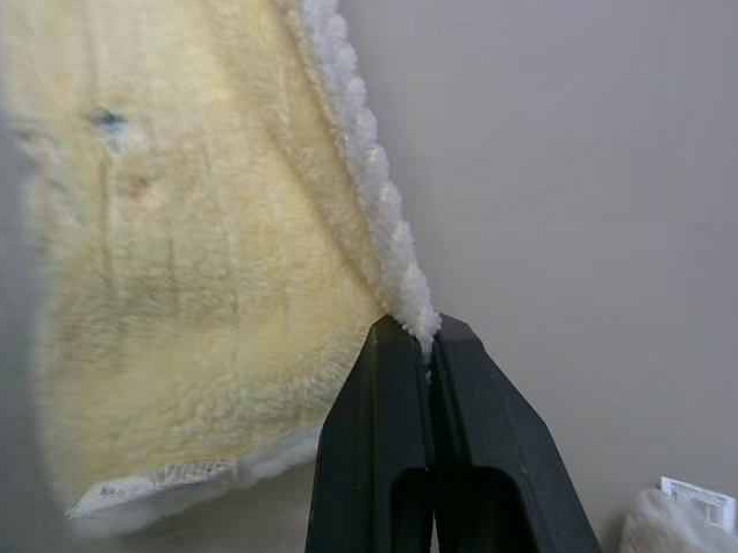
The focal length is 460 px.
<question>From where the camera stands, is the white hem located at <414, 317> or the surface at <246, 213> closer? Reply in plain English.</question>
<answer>Looking at the white hem located at <414, 317> and the surface at <246, 213>, what sits nearer the lens is the white hem located at <414, 317>.</answer>
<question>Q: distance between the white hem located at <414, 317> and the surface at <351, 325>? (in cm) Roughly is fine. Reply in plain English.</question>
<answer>The vector from the white hem located at <414, 317> to the surface at <351, 325> has a length of 2 centimetres.</answer>
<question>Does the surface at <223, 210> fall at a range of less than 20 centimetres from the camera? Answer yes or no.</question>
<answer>Yes</answer>
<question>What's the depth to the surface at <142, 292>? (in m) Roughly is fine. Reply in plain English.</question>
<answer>In camera coordinates, the surface at <142, 292> has a depth of 0.10 metres.</answer>
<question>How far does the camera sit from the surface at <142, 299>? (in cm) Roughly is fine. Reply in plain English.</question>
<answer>The depth of the surface at <142, 299> is 10 centimetres.</answer>
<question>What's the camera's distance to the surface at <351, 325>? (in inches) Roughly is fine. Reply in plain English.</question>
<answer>The surface at <351, 325> has a depth from the camera of 4 inches.</answer>
